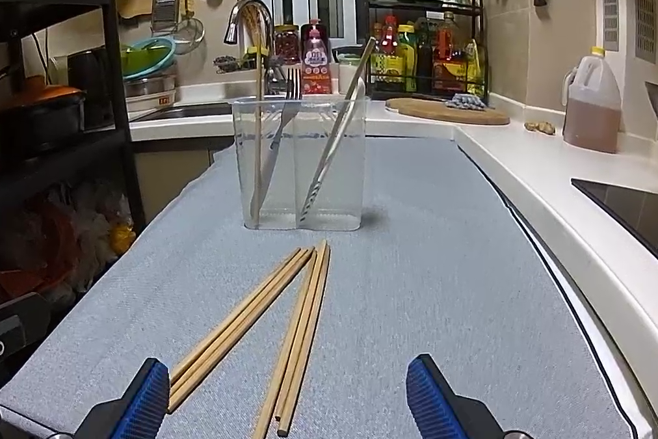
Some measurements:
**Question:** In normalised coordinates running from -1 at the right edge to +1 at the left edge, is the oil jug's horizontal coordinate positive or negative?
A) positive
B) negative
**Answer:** B) negative

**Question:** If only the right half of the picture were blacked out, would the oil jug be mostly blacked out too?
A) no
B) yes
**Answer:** B) yes

